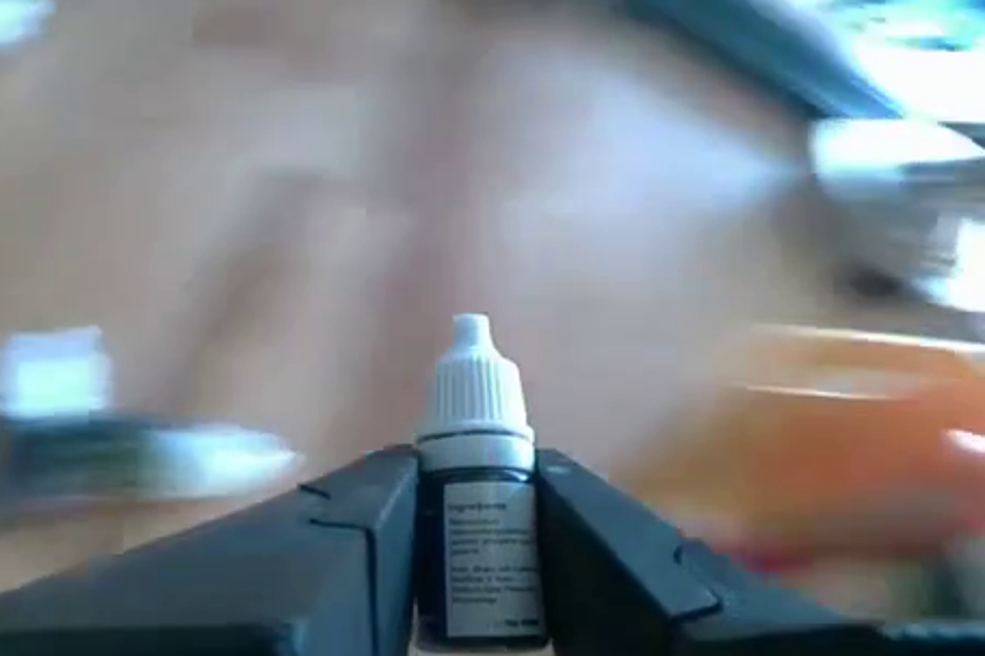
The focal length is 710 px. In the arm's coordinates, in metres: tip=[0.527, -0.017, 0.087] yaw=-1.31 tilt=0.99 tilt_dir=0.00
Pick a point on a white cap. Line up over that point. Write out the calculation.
White cap: pixel (475, 388)
Where the gripper would land: (479, 478)
Gap right in the picture ≈ -0.006 m
Gap up in the picture ≈ 0.007 m
Picture right, in the arm's axes = (cos(yaw), sin(yaw)) = (cos(-1.31), sin(-1.31)) = (0.258, -0.966)
Picture up, in the arm's axes = (-sin(yaw), cos(yaw)) = (0.966, 0.258)
Move = gap right × picture right + gap up × picture up = -0.006 × (0.258, -0.966) + 0.007 × (0.966, 0.258) = (0.005, 0.008) m
New position = tip + move = (0.527, -0.017) + (0.005, 0.008) = (0.532, -0.009) m
Length of the move = √(0.005² + 0.008²) = 0.009 m
Lined up to begin with (within 0.02 m)? 0.009 < 0.02, so yes
